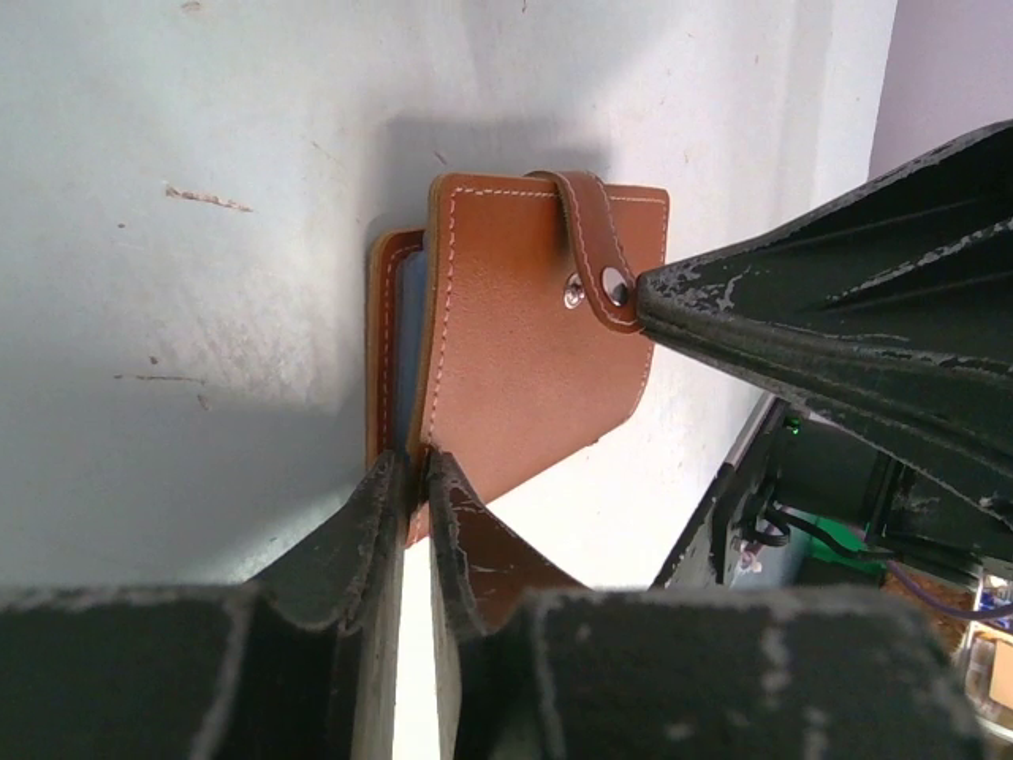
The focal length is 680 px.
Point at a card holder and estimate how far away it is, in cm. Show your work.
Location: (508, 355)
Edges: (495, 498), (524, 178)
Size in the image = sqrt((524 - 495)**2 + (498 - 178)**2) = 321 px
True size ~ 7.8 cm
Depth = focal length * true size / size in the image = 680 * 7.8 / 321 = 16.5 cm
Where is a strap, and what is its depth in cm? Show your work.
Location: (592, 236)
Edges: (562, 171), (636, 331)
Size in the image = sqrt((636 - 562)**2 + (331 - 171)**2) = 176 px
True size ~ 4.1 cm
Depth = focal length * true size / size in the image = 680 * 4.1 / 176 = 15.8 cm
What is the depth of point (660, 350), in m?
0.275
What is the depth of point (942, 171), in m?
0.134
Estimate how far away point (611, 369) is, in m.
0.195
